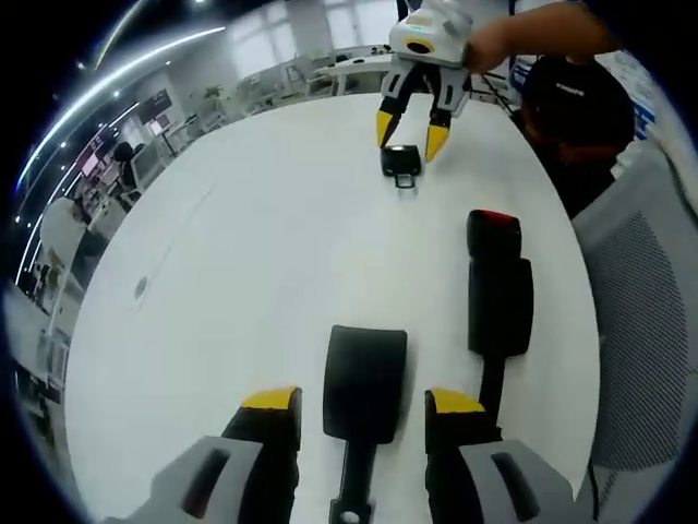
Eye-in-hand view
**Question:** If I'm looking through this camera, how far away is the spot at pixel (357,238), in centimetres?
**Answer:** 21.5 cm

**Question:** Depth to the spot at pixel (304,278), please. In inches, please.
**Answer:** 7.8 in

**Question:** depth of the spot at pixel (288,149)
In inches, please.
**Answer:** 13.5 in

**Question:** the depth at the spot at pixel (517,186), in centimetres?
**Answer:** 23.2 cm

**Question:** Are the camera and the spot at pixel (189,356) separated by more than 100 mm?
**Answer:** Yes

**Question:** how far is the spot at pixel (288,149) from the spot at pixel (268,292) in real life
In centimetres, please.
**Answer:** 28.3 cm

